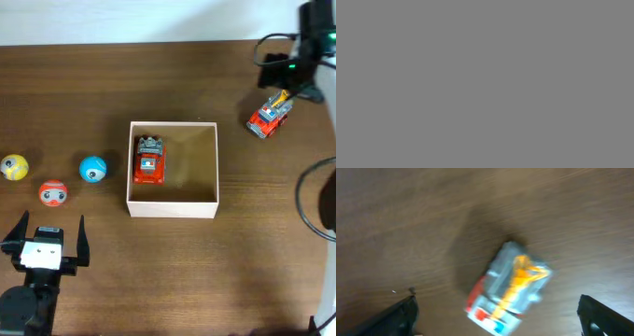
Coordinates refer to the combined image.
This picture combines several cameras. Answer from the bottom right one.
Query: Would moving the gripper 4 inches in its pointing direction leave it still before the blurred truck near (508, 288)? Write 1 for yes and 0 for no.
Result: 0
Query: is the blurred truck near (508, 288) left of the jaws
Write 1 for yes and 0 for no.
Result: 0
